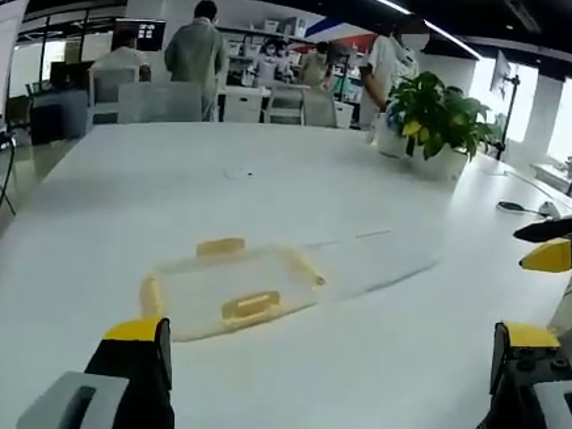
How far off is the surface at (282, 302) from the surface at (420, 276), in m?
~0.200 m
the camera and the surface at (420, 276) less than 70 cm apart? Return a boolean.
true
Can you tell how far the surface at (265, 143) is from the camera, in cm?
~87.9 cm
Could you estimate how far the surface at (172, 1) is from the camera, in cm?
~417.7 cm
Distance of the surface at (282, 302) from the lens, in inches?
~11.4 in
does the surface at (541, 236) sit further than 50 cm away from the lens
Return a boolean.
false
